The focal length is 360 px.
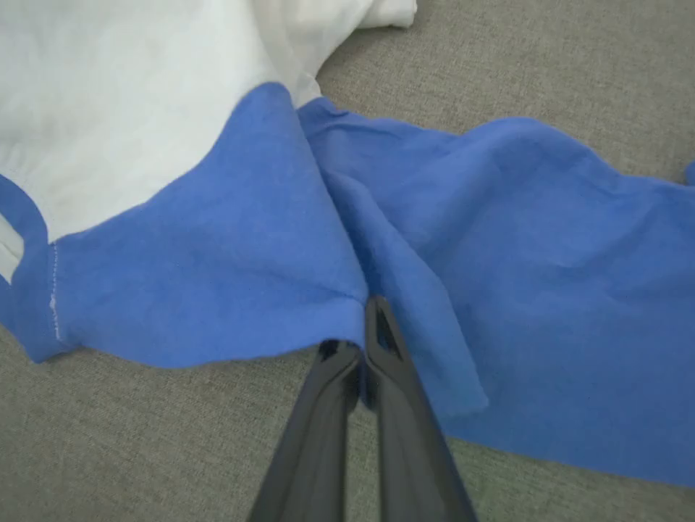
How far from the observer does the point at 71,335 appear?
0.477ft

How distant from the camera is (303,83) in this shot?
0.15 metres

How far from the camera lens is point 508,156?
13.7 cm

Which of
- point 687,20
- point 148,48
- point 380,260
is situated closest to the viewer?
point 380,260

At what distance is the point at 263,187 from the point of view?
4.63 inches

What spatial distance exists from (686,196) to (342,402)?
151mm

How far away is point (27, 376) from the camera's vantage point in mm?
157

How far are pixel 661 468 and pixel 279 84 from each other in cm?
19.5

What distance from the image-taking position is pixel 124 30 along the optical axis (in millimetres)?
166

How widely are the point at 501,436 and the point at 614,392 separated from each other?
1.73 inches

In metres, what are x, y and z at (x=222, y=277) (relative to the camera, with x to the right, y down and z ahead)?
(-0.044, 0.006, 0.127)

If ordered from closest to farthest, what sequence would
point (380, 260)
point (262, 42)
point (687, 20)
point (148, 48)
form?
1. point (380, 260)
2. point (262, 42)
3. point (148, 48)
4. point (687, 20)

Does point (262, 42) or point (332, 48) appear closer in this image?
point (262, 42)

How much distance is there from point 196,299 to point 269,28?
110mm

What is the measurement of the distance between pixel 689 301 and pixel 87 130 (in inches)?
10.23

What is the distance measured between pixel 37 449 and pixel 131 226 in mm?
106

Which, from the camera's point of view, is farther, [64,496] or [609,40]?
[609,40]

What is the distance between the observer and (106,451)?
14.7 cm

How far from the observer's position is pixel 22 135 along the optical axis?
0.17 metres

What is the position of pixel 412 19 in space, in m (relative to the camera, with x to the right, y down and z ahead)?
(0.032, -0.121, 0.176)

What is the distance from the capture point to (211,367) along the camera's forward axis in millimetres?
144

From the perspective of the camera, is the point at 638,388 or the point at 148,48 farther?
the point at 148,48

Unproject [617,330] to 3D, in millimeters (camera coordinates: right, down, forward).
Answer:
(100, 26, 127)
